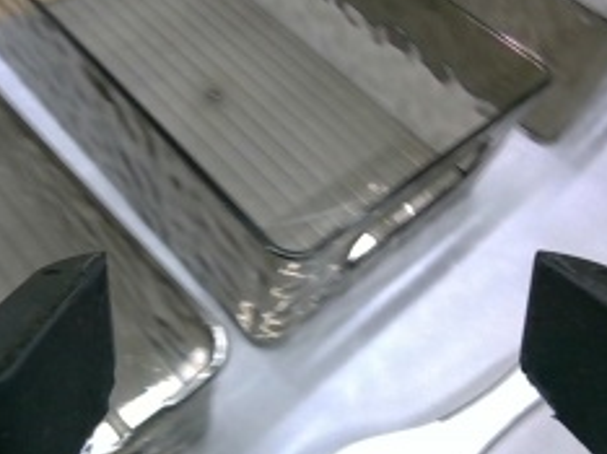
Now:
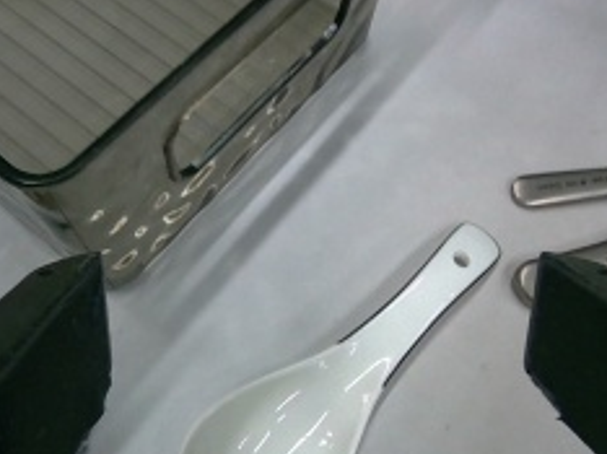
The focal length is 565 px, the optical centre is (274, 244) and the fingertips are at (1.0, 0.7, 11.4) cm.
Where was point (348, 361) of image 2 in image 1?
[445, 437]
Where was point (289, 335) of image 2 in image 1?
[397, 408]
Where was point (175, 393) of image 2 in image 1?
[304, 437]
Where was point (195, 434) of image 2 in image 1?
out of view
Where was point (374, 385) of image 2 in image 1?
out of view
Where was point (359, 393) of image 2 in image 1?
out of view
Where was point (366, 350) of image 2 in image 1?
[459, 431]
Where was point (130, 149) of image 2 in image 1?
[341, 243]
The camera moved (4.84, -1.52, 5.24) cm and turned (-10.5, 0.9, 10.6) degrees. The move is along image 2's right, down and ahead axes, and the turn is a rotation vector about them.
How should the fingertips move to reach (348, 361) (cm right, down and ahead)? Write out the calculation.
In image 1: (445, 437)
Lens distortion: small
Corrected for the turn = (445, 437) rotated by (10.5, -0.9, -10.6) degrees = (451, 295)
Parallax in x = 451 - 348 = 103 px
Pixels from centre = 451 - 274 = 177 px
Depth = (focal length * move right - pixels from centre * move ahead) / parallax = (565 * 4.84 - 177 * 5.24) / 103 = (2734.6 - 927.48) / 103 = 1807.12 / 103 = 17.5 cm
Right of the camera = (x - centre x) * depth / focal length = (348 - 274) * 17.5 / 565 = 2.3 cm
Down from the camera = (y - centre y) * depth / focal length = (361 - 244) * 17.5 / 565 = 3.6 cm
From the fingertips = (right, down, depth) - fingertips = (2.3, 3.6, 17.5) - (1.0, 0.7, 11.4) = (1.3, 2.9, 6.1) cm
If I closed now, would that point be between the fingertips? no
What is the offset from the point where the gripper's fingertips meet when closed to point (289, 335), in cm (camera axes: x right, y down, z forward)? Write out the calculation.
In image 1: (397, 408)
Lens distortion: small
Corrected for the turn = (397, 408) rotated by (10.5, -0.9, -10.6) degrees = (402, 277)
Parallax in x = 402 - 289 = 113 px
Pixels from centre = 402 - 274 = 128 px
Depth = (focal length * move right - pixels from centre * move ahead) / parallax = (565 * 4.84 - 128 * 5.24) / 113 = (2734.6 - 670.72) / 113 = 2063.88 / 113 = 18.3 cm
Right of the camera = (x - centre x) * depth / focal length = (289 - 274) * 18.3 / 565 = 0.5 cm
Down from the camera = (y - centre y) * depth / focal length = (335 - 244) * 18.3 / 565 = 2.9 cm
From the fingertips = (right, down, depth) - fingertips = (0.5, 2.9, 18.3) - (1.0, 0.7, 11.4) = (-0.5, 2.2, 6.9) cm
If I closed now, would that point be between the fingertips? no
